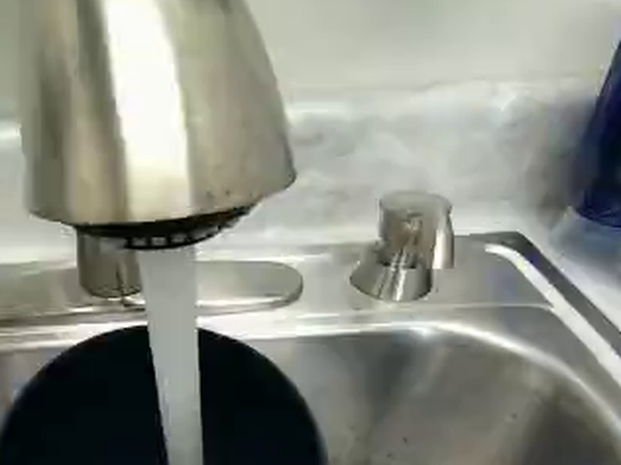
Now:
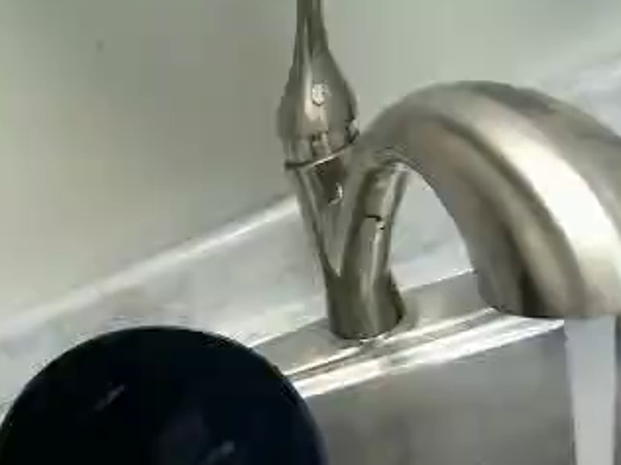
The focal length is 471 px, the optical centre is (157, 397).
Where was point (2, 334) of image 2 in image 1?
out of view
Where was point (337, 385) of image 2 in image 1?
[65, 341]
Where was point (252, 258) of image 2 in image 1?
[22, 173]
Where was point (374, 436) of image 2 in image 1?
hidden
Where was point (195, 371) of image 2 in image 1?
moved
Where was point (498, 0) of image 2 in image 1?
out of view
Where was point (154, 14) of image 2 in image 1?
out of view
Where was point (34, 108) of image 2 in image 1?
out of view
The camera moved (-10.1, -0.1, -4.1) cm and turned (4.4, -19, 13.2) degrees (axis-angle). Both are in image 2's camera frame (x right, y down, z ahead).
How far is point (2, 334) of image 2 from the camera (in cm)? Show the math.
Match in image 1: out of view, so can't triangulate
Depth ≈ 52.5 cm
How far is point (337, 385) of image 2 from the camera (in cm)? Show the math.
Match in image 1: (65, 341)
Lens distortion: small
With the camera's turn undone = (65, 341) rotated by (-4.4, 19, -13.2) degrees = (215, 382)
Parallax in x = 215 − 337 = -122 px
Pixels from centre = 215 − 157 = 58 px
Depth = (focal length × move right − pixels from centre × move ahead) ÷ parallax = (471 × (-10.1) − 58 × (-4.1)) ÷ (-122) = (-4757.1 − (-237.8)) ÷ (-122) = -4519.3 ÷ (-122) = 37.0 cm
